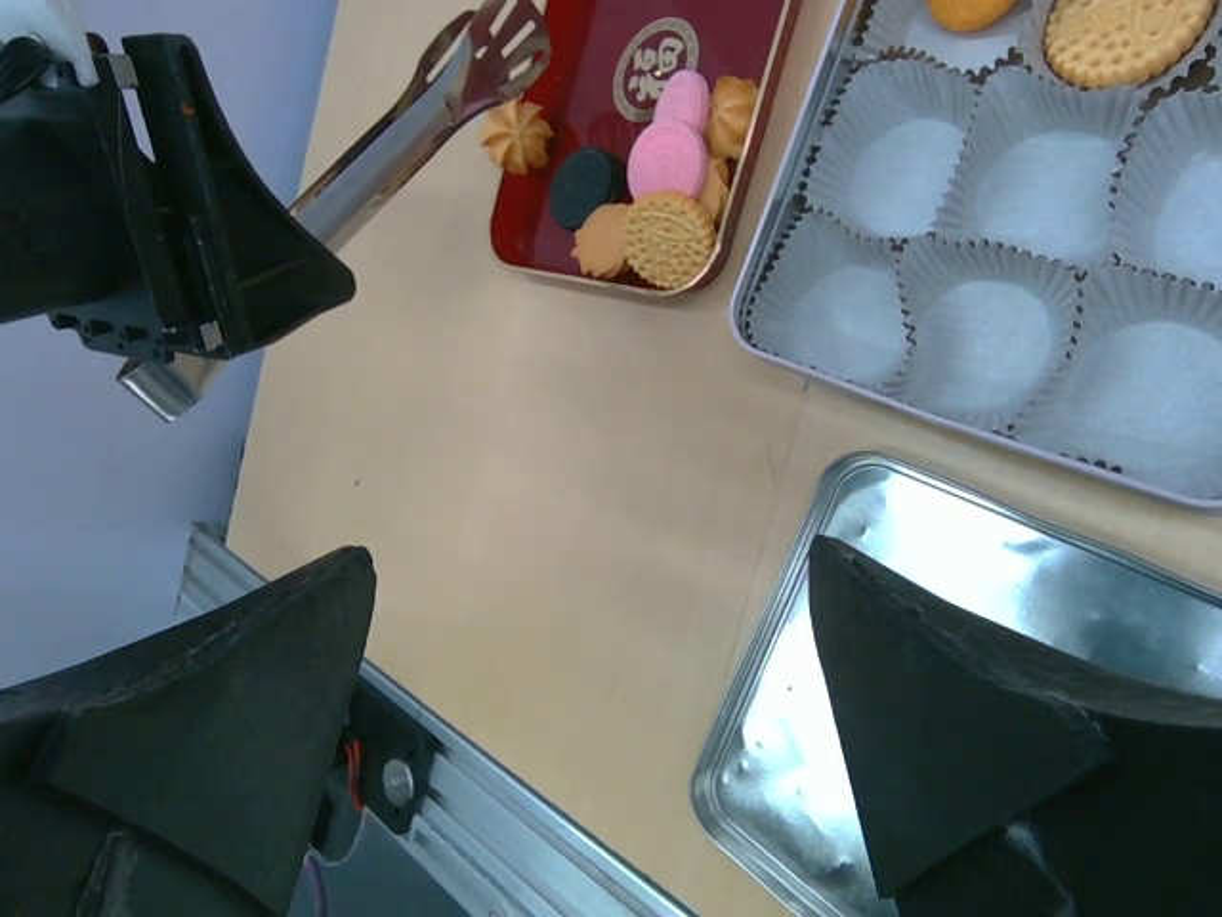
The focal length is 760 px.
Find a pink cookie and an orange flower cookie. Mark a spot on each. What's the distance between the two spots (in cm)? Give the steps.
Pink cookie: pixel (669, 161), depth ~ 35.3 cm
Orange flower cookie: pixel (516, 134), depth ~ 42.8 cm
Gap across the image ~ 9.3 cm
Depth gap = 42.8 - 35.3 = 7.5 cm
Total distance = sqrt(gap across the image**2 + depth gap**2) = sqrt(9.3**2 + 7.5**2) = 11.9 cm
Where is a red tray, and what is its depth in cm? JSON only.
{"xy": [617, 48], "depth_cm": 42.1}
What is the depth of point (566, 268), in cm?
42.6
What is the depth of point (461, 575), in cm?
46.7
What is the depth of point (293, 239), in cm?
28.1
